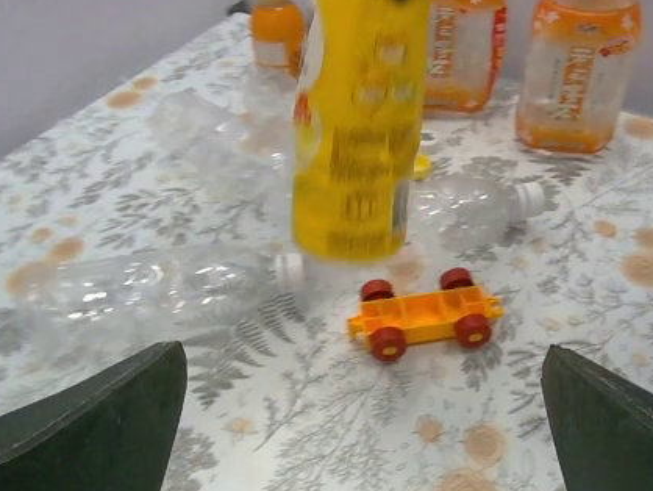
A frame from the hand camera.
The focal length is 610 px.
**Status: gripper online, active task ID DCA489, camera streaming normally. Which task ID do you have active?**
DCA489

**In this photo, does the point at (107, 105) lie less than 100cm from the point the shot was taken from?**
yep

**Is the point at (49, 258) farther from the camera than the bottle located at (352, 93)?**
yep

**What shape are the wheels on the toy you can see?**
Round

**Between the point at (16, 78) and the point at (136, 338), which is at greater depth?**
Of the point at (16, 78) and the point at (136, 338), the one sitting further away is the point at (16, 78).

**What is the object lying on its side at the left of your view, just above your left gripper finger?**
A clear plastic bottle

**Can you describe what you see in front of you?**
Several clear plastic bottles, a small toy vehicle and some containers with orange or yellow packaging are on a patterned surface, with two dark gripper fingers at the bottom corners.

